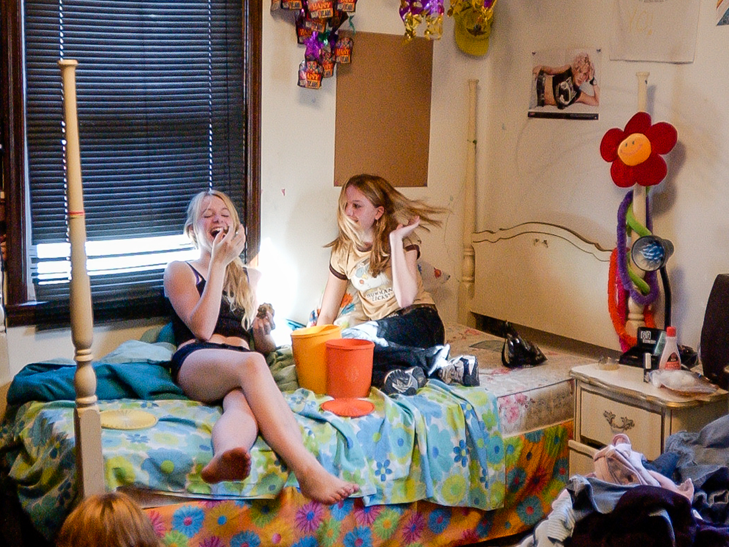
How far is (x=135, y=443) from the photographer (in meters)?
2.74

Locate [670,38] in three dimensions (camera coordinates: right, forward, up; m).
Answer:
(1.10, 3.41, 0.85)

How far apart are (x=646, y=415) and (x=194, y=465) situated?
1420mm

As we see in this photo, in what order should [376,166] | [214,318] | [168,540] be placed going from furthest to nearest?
[376,166] > [214,318] > [168,540]

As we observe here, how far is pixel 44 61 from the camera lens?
3.38 metres

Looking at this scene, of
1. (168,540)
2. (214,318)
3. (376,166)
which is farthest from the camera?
(376,166)

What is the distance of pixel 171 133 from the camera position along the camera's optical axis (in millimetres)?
3684

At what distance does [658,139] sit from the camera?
3343 mm

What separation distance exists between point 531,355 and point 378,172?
3.57 ft

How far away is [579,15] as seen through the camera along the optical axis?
3.81 meters

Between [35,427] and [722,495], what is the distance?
2.03m

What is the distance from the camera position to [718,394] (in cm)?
297

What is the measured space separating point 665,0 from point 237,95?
1.67m

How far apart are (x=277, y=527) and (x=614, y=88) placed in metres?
2.10

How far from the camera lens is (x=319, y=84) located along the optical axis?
391 centimetres

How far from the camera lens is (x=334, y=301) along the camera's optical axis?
12.5ft

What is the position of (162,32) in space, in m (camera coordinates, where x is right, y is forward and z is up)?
(-0.78, 3.62, 0.92)

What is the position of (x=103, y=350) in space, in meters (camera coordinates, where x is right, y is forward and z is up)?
(-1.01, 3.63, -0.30)

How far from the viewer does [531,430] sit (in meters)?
3.38

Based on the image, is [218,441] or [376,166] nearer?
[218,441]

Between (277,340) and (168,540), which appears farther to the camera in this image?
(277,340)

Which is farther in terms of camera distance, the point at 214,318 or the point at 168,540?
the point at 214,318

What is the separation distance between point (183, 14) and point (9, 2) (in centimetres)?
68
